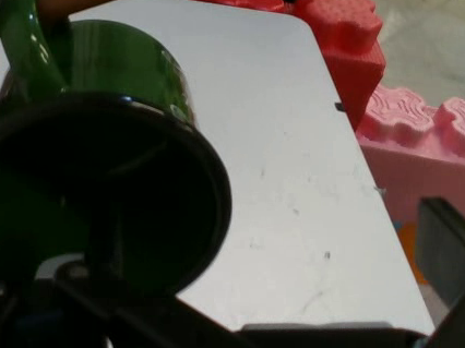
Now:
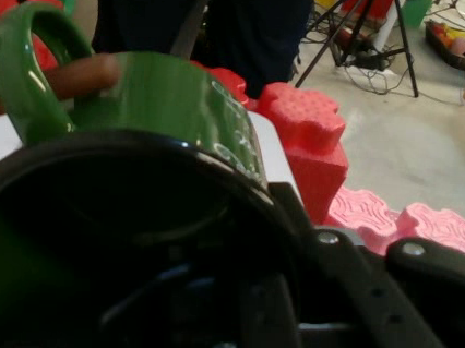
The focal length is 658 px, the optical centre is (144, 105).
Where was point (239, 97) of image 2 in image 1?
[273, 2]
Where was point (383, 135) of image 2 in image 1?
[421, 34]
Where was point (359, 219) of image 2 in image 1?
[396, 116]
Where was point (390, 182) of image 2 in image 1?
[427, 81]
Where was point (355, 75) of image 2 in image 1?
out of view
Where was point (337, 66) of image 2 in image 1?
out of view
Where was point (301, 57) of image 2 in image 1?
out of view
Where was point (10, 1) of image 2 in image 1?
out of view
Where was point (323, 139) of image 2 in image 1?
[360, 38]
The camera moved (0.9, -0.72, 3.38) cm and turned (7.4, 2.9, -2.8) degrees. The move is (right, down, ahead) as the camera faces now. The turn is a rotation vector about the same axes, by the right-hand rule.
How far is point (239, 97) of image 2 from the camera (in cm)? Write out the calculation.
Match in image 1: (273, 2)
Lens distortion: small
Corrected for the turn = (273, 2) rotated by (-7.4, -2.9, 2.8) degrees = (240, 94)
Parallax in y = 94 - 97 = -3 px, too small to triangulate
Estimated depth ≈ 98.1 cm
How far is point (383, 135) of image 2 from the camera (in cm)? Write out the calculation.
Match in image 1: (421, 34)
Lens distortion: small
Corrected for the turn = (421, 34) rotated by (-7.4, -2.9, 2.8) degrees = (382, 132)
Parallax in y = 132 - 135 = -3 px, too small to triangulate
Estimated depth ≈ 220.3 cm
